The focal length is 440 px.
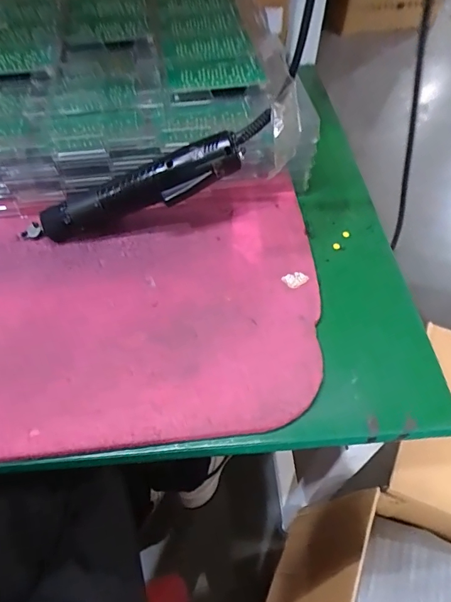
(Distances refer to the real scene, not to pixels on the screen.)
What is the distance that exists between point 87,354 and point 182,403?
0.087 m

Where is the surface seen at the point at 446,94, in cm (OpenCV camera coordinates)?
(105.7, -98.8, 212.4)

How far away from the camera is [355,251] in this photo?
1.473 feet

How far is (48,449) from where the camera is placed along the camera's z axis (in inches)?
12.60

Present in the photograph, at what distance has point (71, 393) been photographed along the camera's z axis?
34.1cm

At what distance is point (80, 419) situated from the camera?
33.1cm

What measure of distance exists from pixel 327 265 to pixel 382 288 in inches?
2.24

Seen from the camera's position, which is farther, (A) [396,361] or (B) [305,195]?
(B) [305,195]

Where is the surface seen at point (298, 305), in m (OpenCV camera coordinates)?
(0.065, 0.004, 0.393)

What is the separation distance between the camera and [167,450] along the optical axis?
1.083 ft

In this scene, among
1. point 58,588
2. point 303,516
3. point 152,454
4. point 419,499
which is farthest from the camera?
point 303,516

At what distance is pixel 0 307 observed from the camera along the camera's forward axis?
0.394 metres

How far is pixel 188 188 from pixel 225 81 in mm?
172

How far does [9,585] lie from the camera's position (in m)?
0.419

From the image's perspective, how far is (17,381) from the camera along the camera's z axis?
0.345 meters

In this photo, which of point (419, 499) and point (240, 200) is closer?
point (240, 200)

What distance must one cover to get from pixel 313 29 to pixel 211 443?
557 millimetres

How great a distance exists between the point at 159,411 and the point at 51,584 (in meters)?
0.245

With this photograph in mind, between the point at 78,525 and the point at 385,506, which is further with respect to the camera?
the point at 385,506

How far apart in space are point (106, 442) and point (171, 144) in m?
0.276

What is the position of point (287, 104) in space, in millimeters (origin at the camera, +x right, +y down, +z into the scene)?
(54, -168, 380)

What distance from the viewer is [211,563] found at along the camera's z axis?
0.956 metres

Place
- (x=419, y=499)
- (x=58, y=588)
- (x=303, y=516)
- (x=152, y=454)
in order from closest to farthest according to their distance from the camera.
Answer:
1. (x=152, y=454)
2. (x=58, y=588)
3. (x=419, y=499)
4. (x=303, y=516)
